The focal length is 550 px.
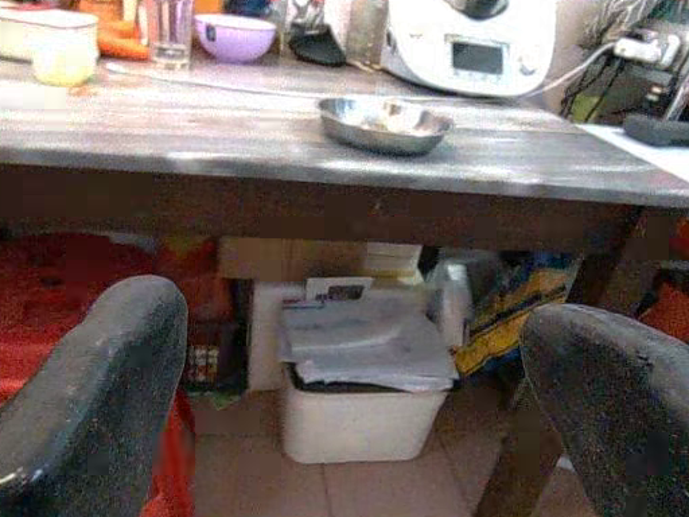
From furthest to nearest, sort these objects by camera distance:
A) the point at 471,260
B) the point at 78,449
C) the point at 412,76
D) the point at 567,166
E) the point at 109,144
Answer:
1. the point at 471,260
2. the point at 412,76
3. the point at 567,166
4. the point at 109,144
5. the point at 78,449

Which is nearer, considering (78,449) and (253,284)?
(78,449)

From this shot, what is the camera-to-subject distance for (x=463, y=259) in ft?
4.234

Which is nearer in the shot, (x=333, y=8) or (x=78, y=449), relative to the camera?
(x=78, y=449)

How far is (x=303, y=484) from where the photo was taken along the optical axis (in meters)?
1.016

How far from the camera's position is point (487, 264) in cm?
129.2

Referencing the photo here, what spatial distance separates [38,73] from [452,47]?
0.614m

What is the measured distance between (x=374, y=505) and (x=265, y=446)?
24.4 cm

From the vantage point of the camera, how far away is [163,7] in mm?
769

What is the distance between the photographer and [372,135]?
0.547 m

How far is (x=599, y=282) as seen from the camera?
0.707 metres

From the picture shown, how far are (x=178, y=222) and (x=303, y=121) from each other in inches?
8.20

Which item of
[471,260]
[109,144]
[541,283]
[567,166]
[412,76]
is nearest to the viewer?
[109,144]

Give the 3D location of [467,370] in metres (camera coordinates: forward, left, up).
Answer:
(1.212, -0.274, -0.251)

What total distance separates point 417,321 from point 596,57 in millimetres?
594

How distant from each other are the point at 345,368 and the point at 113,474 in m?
0.904

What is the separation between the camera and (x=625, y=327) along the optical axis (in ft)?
0.273

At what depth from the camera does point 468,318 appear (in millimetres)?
1178

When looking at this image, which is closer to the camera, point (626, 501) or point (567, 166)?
point (626, 501)

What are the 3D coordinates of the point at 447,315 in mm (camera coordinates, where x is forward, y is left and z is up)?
(1157, -217, -122)

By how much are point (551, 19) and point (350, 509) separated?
0.935m

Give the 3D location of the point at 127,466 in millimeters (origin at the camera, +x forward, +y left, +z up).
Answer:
(72, 30, -28)

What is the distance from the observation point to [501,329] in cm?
111.3
